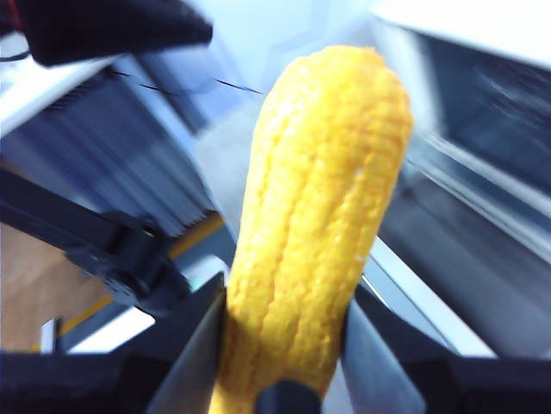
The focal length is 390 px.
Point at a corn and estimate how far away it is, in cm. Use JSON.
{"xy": [331, 133], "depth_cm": 9.2}
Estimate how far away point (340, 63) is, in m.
0.097
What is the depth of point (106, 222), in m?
0.426
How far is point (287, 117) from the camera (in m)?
0.096
